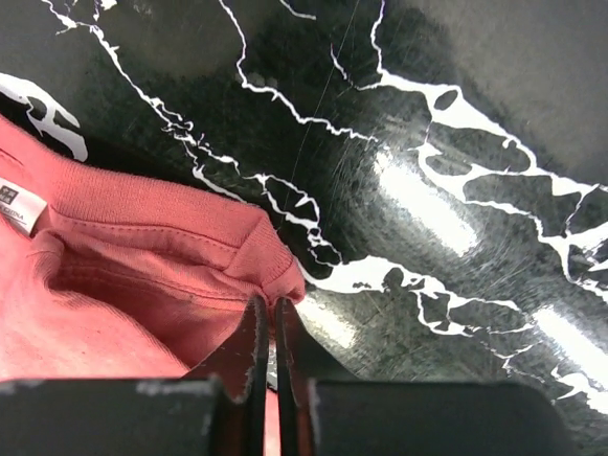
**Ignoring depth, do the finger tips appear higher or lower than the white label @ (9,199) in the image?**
Lower.

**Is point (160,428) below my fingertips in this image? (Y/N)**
Y.

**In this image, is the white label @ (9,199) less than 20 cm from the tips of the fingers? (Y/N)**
Y.

